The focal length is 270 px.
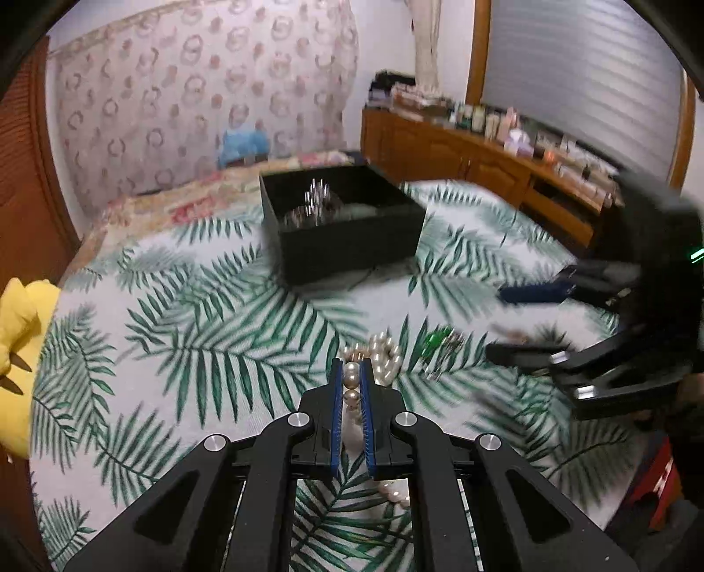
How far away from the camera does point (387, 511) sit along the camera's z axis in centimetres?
11.2

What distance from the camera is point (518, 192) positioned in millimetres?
1041

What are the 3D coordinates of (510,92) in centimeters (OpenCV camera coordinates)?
(103.3, -135.2, 114.1)

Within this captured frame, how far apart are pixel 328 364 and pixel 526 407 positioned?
14.6cm

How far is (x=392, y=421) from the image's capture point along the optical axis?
0.079 metres

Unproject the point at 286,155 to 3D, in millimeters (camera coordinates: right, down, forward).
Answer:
(-509, -1114, 1850)

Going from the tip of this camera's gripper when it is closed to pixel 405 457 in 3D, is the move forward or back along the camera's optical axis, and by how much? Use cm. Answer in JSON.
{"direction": "back", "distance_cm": 6.2}

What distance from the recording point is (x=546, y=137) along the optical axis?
1.110 meters

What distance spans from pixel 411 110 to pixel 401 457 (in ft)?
6.395

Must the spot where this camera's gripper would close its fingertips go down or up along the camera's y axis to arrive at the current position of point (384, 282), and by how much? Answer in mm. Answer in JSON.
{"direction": "up", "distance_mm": 49}

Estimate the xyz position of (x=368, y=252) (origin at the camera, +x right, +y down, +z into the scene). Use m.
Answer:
(0.015, -0.040, 0.231)

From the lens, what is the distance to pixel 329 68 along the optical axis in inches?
57.74

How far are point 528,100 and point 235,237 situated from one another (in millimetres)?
1872

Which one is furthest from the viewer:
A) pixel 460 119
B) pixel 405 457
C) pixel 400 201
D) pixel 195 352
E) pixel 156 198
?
pixel 460 119

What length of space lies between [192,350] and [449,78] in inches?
89.26

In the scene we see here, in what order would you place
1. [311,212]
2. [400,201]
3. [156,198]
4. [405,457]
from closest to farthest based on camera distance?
[405,457] < [311,212] < [400,201] < [156,198]

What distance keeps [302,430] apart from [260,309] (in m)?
0.146

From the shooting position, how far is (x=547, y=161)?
1.024 metres

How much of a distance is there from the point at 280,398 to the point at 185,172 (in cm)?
207.8

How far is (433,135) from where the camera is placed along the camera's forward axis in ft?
4.518

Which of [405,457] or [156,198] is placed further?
[156,198]

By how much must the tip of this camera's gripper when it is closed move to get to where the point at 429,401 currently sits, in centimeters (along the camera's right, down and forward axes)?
(5.0, 3.1, 2.9)

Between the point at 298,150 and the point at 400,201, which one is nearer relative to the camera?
the point at 400,201

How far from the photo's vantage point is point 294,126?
1716 mm

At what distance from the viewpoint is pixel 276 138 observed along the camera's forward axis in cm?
172.9

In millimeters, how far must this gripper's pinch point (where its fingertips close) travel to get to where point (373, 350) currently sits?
49

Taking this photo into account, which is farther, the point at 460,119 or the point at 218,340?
the point at 460,119
